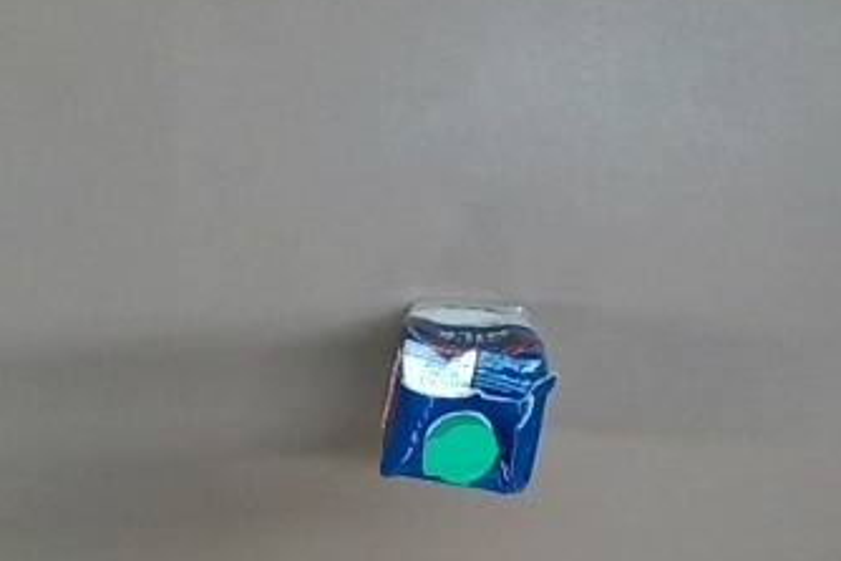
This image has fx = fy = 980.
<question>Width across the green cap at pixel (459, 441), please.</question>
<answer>3.3 centimetres</answer>
